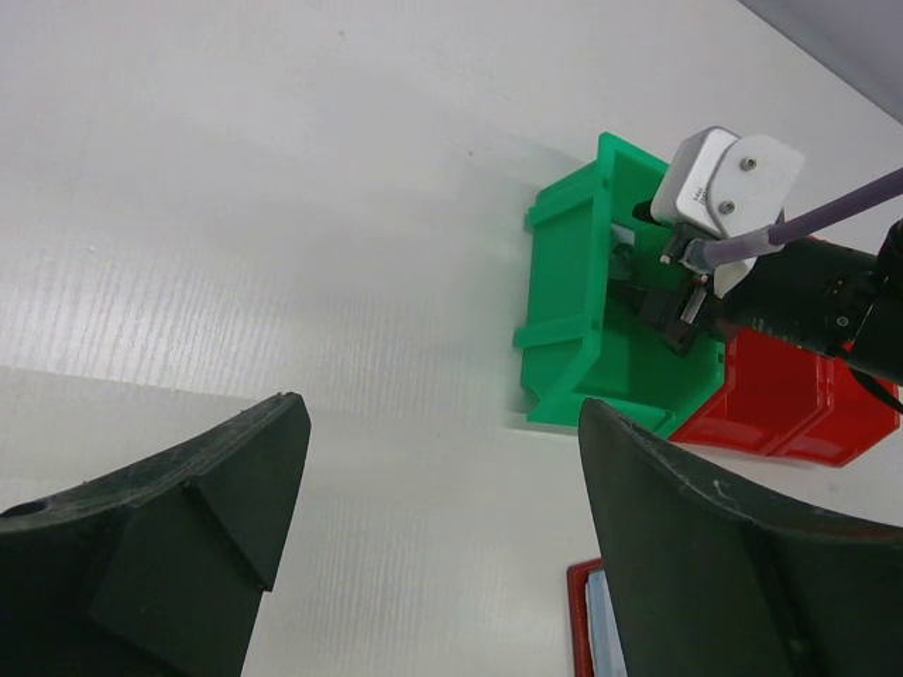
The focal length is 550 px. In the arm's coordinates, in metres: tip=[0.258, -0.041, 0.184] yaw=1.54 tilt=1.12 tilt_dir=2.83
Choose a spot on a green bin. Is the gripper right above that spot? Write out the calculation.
Green bin: pixel (584, 344)
Spot straight below the gripper: (293, 416)
Offset right in the picture: about 0.145 m
Offset up in the picture: about 0.041 m
Picture right, in the arm's axes = (cos(yaw), sin(yaw)) = (cos(1.54), sin(1.54)) = (0.031, 1.000)
Picture up, in the arm's axes = (-sin(yaw), cos(yaw)) = (-1.000, 0.031)
Move = offset right * picture right + offset up * picture up = 0.145 * (0.031, 1.000) + 0.041 * (-1.000, 0.031) = (-0.037, 0.146) m
New position = tip + move = (0.258, -0.041) + (-0.037, 0.146) = (0.221, 0.105) m
Length of the move = sqrt((-0.037)^2 + 0.146^2) = 0.151 m
Lined up (within 0.02 m)? 0.151 >= 0.02, so no
